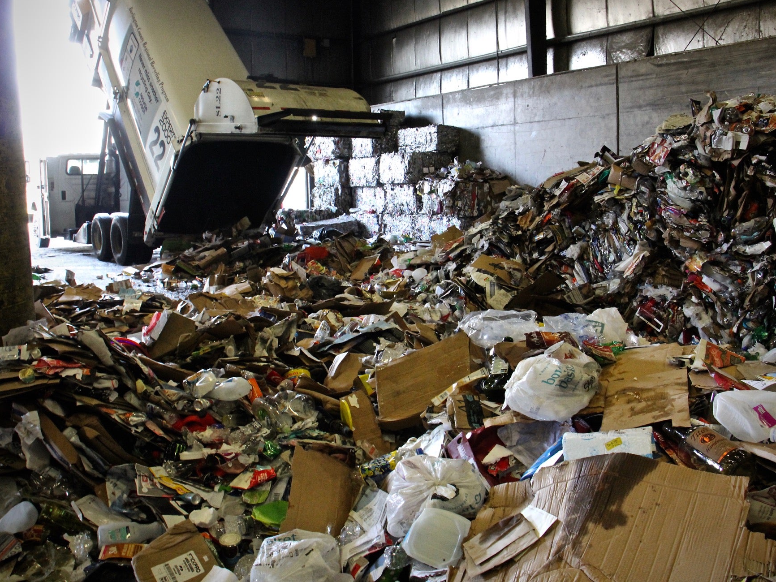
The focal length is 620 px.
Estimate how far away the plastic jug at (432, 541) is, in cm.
192.4
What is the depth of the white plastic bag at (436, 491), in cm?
206.6
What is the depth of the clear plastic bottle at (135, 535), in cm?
218.6
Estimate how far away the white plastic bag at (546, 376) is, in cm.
232.6
